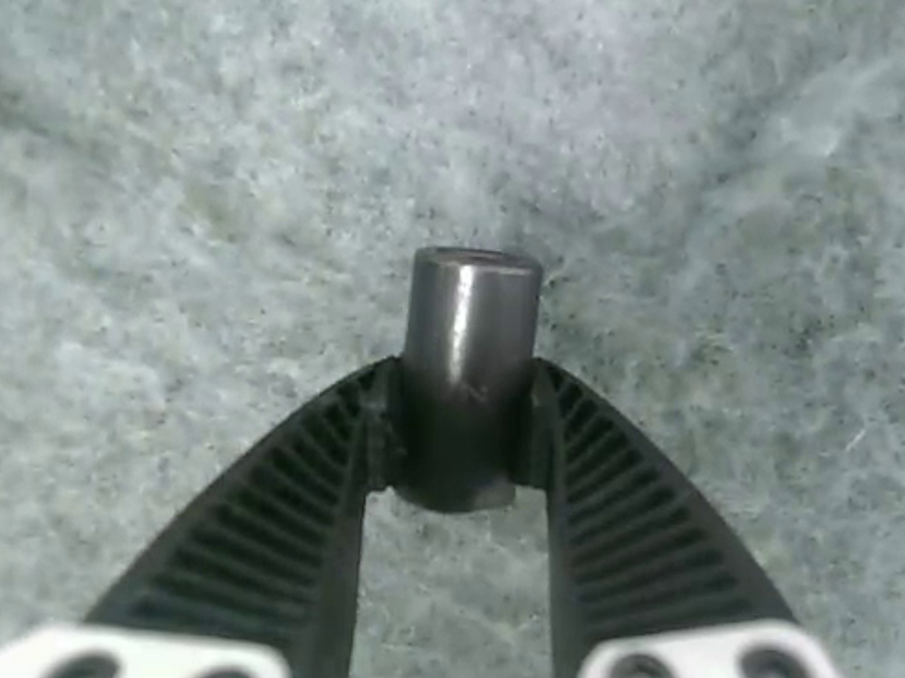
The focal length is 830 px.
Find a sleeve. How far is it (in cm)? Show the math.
Location: (471, 335)
Edge pixels: (452, 510), (478, 250)
Apparent size = sqrt((478 - 452)**2 + (510 - 250)**2) = 261 px
Real size ~ 3.8 cm
Depth = focal length * real size / apparent size = 830 * 3.8 / 261 = 12.1 cm
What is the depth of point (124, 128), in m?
0.135
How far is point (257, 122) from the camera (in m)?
0.137
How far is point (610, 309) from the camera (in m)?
0.145
